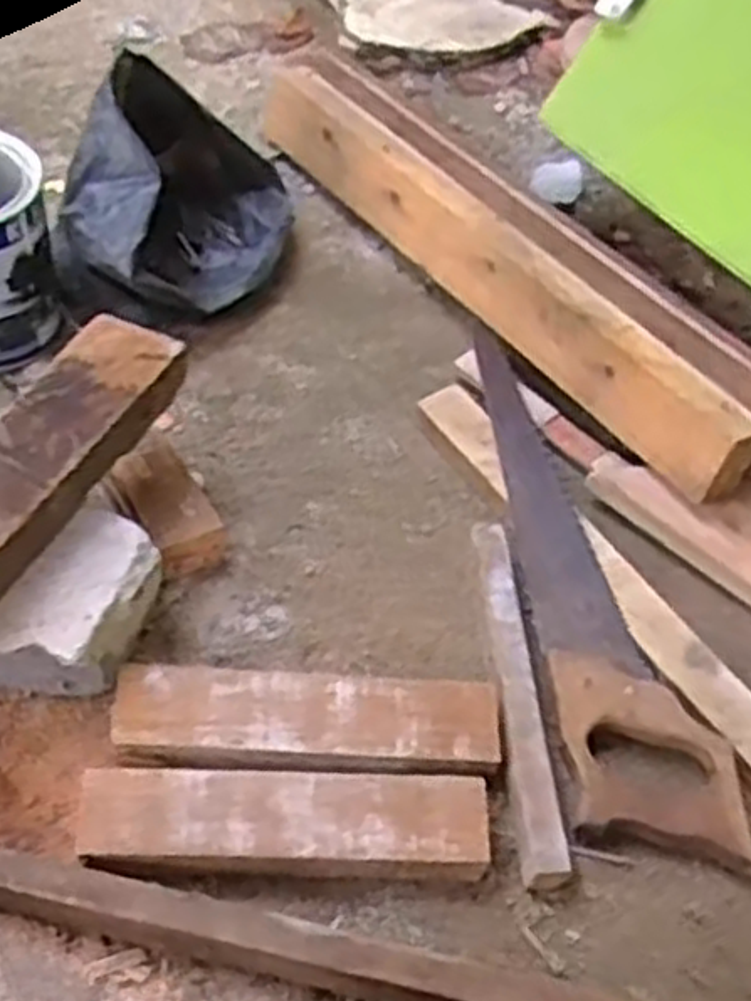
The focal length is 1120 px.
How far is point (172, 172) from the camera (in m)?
0.787
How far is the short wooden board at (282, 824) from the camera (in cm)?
63.0
